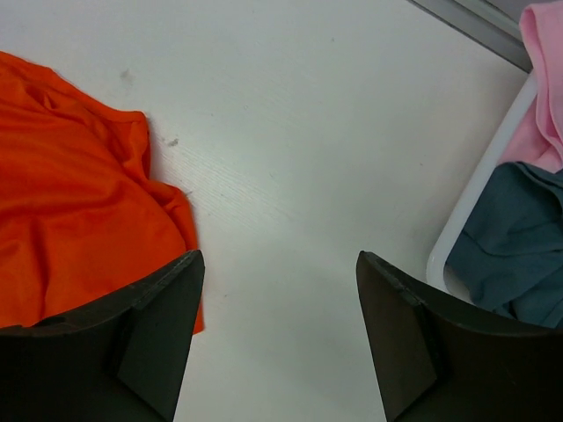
The estimated depth of the spot at pixel <559, 273> from the camera is 0.306 m.
The estimated depth of the spot at pixel <404, 147> from the camera is 0.399 m.
The estimated depth of the spot at pixel <212, 266> from the camera is 0.381 m.
The estimated depth of the spot at pixel <315, 51> from the camera is 0.405 m.
The estimated depth of the spot at pixel <227, 52> from the camera is 0.401 m.
